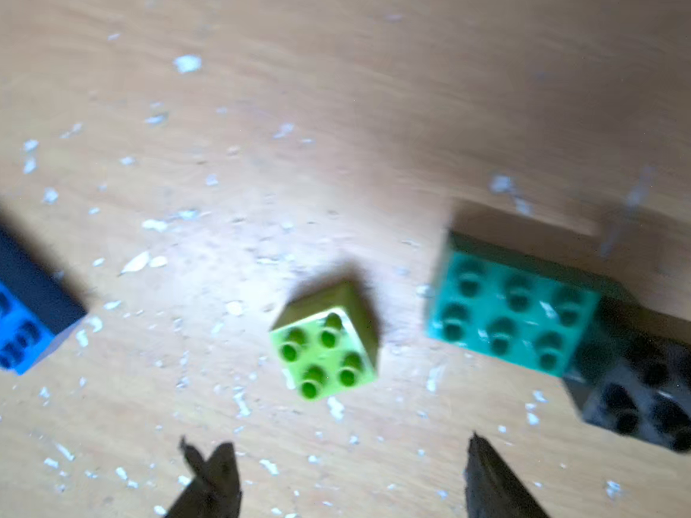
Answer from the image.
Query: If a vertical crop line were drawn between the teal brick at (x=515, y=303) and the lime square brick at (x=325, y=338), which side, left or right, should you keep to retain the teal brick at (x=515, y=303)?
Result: Right.
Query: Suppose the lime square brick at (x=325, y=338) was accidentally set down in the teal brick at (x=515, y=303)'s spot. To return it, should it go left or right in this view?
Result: Left.
